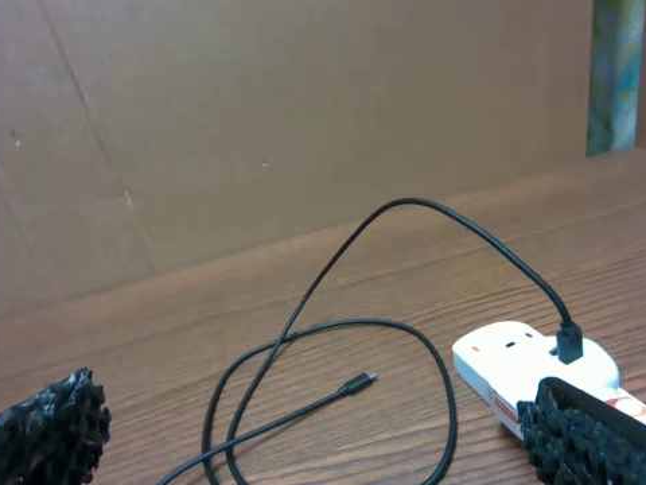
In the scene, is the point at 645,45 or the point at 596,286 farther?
the point at 645,45

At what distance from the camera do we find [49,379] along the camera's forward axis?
1.502 feet

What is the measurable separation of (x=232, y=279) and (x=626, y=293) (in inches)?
16.75

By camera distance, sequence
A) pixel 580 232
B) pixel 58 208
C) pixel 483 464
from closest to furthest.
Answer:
1. pixel 483 464
2. pixel 580 232
3. pixel 58 208

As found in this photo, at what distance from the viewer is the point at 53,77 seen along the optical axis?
51.9 cm

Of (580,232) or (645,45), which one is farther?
(645,45)

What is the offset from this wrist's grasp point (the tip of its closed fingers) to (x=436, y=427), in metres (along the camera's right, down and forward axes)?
(0.078, 0.093, 0.204)

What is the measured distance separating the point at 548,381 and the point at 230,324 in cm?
41.1

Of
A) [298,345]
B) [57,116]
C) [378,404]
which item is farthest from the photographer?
[57,116]

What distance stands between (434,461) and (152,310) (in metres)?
0.39

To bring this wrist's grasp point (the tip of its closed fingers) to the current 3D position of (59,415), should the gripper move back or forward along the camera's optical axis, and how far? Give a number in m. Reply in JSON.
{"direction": "back", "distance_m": 0.018}

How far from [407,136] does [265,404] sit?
1.334ft

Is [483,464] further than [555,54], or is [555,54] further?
[555,54]

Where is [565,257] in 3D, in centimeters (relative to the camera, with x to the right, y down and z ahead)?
(24.5, 1.6, 43.8)

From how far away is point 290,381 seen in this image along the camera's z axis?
0.37 metres

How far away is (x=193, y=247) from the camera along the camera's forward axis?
2.046 feet

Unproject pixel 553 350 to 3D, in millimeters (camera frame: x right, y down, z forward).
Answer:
(161, 76, 303)

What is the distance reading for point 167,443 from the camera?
0.34 metres

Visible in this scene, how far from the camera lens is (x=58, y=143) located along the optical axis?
1.802 feet

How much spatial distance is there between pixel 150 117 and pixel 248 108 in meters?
0.12

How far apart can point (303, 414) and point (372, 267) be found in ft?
0.71

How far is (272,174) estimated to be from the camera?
1.963 ft

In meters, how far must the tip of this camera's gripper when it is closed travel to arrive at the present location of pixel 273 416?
0.27

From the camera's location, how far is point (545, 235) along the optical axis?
0.49 metres

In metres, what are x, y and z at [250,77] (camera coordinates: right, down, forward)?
(-0.091, -0.208, 0.548)

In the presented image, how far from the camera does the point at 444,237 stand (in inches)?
20.94

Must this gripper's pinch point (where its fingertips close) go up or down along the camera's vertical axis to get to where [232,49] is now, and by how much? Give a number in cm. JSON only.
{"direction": "up", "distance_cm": 27.2}
